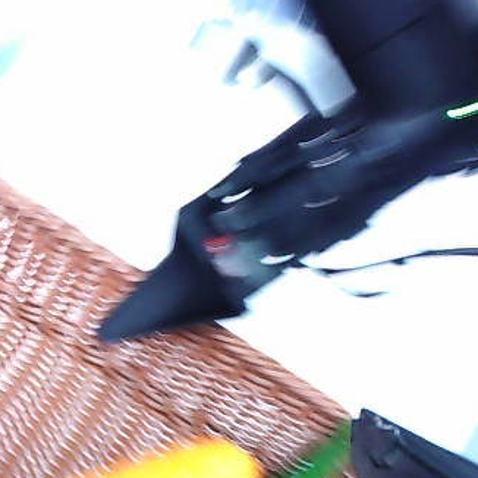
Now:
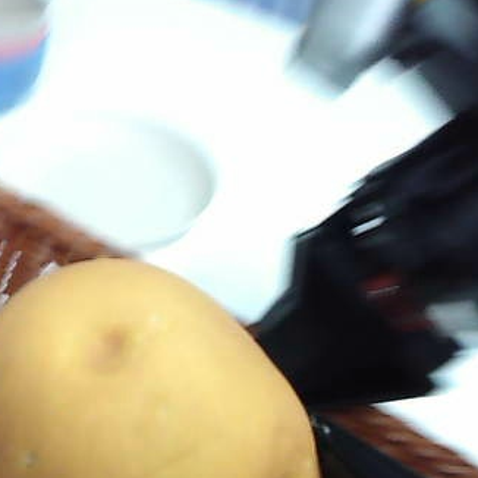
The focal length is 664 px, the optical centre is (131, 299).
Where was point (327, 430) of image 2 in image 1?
on the gripper
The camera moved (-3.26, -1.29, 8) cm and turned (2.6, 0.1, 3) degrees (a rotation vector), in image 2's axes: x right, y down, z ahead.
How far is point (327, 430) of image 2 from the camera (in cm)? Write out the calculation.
Match in image 1: it moves with the camera, so can't triangulate
Depth by eye ~ 12.0 cm
